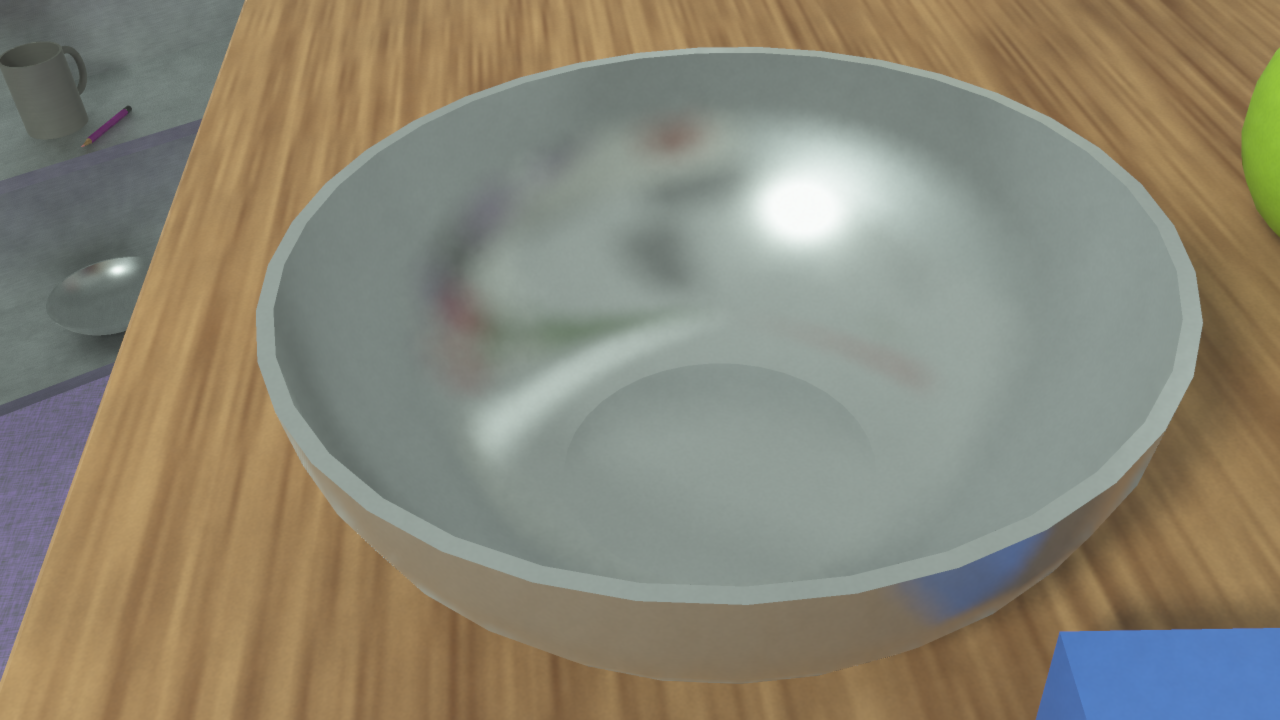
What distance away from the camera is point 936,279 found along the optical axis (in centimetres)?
26.8

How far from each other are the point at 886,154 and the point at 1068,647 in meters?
0.133

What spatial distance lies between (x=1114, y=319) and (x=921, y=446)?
1.84 inches

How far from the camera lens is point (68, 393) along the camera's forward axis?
5.628 ft

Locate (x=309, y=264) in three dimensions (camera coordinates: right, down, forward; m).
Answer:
(-0.063, -0.018, 0.230)

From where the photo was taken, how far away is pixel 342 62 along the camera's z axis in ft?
1.376

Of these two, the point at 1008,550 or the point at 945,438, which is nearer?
the point at 1008,550

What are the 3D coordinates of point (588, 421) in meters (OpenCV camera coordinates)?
(-0.011, 0.013, 0.264)

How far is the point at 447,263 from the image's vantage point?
0.876 ft

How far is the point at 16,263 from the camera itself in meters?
1.824

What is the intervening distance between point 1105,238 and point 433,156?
140mm

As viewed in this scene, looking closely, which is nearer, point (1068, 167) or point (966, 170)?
point (1068, 167)

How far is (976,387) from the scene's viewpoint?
0.252 m

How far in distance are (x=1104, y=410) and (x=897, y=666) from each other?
0.059m

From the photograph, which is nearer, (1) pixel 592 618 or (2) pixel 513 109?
(1) pixel 592 618

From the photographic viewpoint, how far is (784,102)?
281mm

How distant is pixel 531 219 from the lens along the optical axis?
0.280 meters
